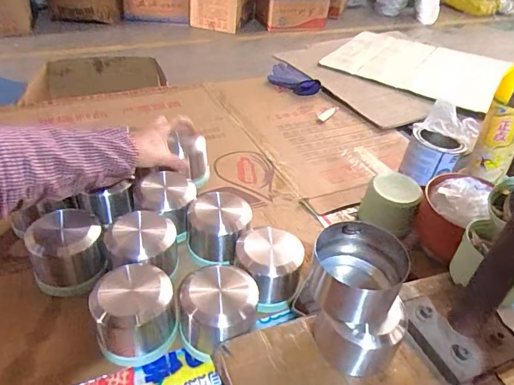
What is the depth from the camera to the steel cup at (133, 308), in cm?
53.5
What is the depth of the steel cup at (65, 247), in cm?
58.9
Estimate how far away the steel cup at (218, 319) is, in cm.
55.6
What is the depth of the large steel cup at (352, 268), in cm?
50.1
